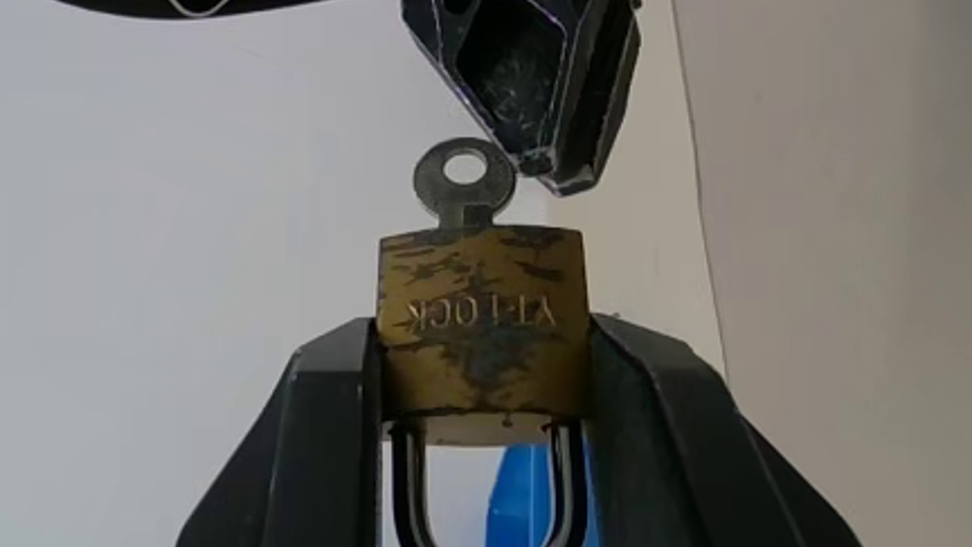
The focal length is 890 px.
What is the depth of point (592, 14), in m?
0.099
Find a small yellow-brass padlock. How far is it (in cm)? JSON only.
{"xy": [480, 352], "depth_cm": 9.4}
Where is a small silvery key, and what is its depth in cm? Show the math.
Pixel: (466, 178)
Edge pixels: (430, 210), (498, 156)
Apparent span = √((498 − 430)² + (210 − 156)²) = 87 px
Real span ≈ 1.1 cm
Depth = focal length × real span / apparent span = 890 × 1.1 / 87 = 11.3 cm
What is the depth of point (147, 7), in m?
0.193
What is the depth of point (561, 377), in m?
0.093
